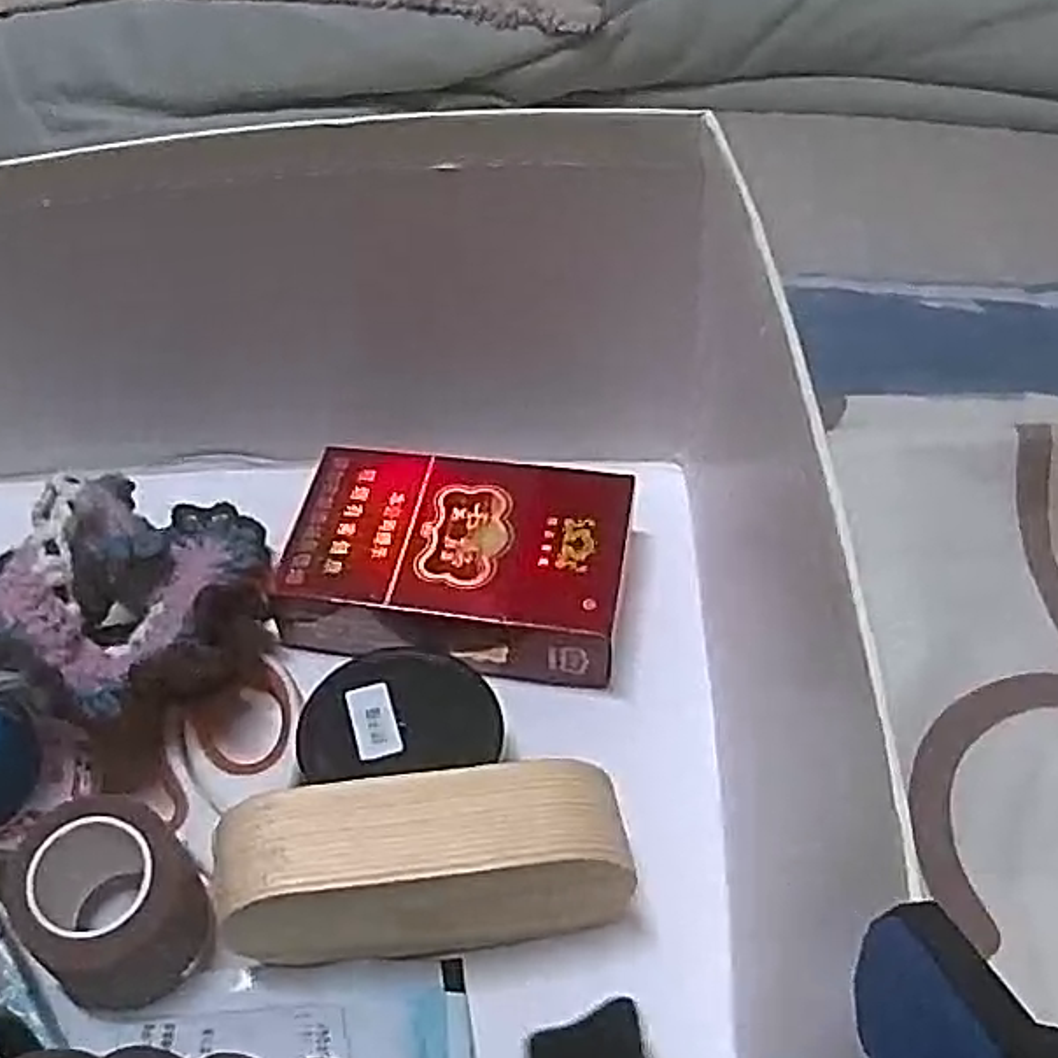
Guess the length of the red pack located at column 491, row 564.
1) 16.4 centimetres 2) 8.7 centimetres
2)

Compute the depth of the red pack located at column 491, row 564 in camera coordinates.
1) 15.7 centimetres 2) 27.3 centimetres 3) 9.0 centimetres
2)

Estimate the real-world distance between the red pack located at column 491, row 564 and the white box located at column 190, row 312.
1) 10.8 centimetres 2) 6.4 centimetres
1)

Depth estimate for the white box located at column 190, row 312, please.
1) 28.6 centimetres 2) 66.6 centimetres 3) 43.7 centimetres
1)

